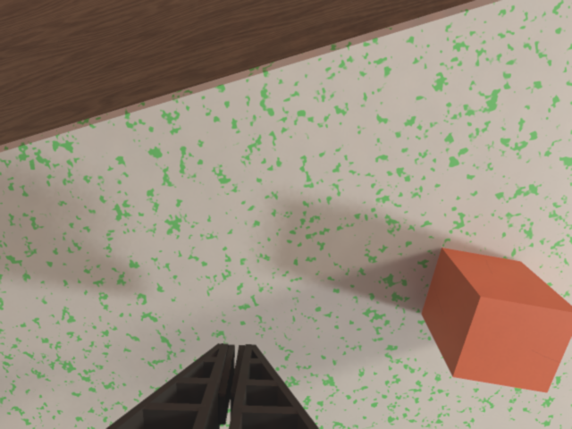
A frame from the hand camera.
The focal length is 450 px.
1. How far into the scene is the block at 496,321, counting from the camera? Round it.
4 inches
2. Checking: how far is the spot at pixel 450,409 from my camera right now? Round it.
6 inches
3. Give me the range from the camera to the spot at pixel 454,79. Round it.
5 inches
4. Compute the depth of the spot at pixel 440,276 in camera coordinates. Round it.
5 inches
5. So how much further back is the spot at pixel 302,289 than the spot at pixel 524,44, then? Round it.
1 inch
